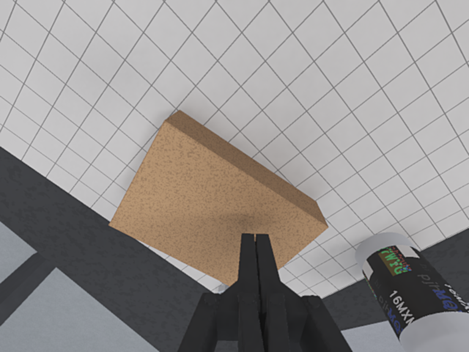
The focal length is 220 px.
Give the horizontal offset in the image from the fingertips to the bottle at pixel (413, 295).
4.1 in right
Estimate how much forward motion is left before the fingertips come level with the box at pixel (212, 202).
1.0 in
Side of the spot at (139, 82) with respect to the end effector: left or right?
Left
